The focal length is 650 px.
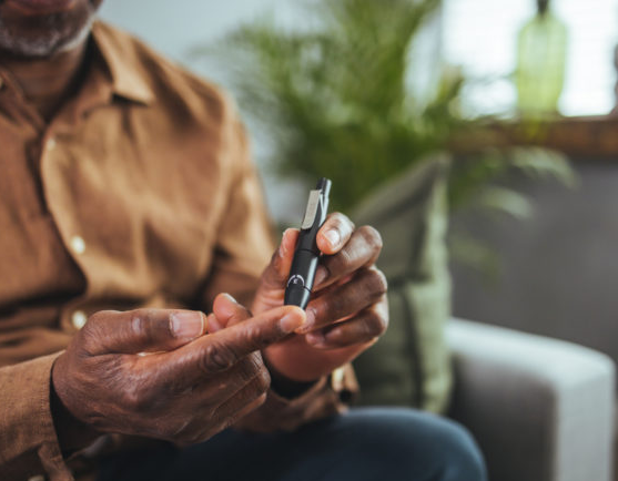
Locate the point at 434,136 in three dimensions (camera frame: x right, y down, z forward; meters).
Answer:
(0.33, -0.27, 1.70)

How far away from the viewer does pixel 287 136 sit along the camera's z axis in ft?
6.00

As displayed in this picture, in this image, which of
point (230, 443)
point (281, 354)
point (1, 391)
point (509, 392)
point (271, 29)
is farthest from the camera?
point (271, 29)

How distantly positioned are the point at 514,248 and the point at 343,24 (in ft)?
2.85

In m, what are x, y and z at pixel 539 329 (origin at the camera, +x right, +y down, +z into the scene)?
(0.71, 0.27, 2.01)

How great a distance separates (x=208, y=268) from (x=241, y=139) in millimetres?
223

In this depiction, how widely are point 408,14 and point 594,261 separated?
860mm

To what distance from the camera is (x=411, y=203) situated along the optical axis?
1.06 metres

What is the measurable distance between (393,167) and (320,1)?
59 cm

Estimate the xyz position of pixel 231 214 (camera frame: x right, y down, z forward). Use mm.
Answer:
(-115, -39, 967)

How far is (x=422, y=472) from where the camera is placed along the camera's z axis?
0.73 meters

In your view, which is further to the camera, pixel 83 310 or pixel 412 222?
pixel 412 222

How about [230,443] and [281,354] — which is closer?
[281,354]

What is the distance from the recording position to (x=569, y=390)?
964 millimetres

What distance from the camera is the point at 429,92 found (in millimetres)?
2035

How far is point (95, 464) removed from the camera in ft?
2.51

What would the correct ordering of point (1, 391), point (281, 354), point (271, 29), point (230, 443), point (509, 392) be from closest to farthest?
point (1, 391) < point (281, 354) < point (230, 443) < point (509, 392) < point (271, 29)

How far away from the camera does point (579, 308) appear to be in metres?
1.90

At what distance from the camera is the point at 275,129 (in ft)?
6.03

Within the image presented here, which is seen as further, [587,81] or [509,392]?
[587,81]

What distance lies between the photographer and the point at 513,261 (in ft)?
6.73

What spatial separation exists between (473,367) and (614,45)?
3.86ft

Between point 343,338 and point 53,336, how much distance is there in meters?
0.36
